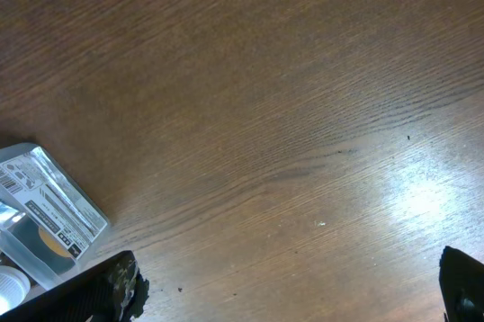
1. What lateral offset do the fingertips have to make up to be aligned with the label @ column 30, row 176? Roughly is fine.
197mm to the left.
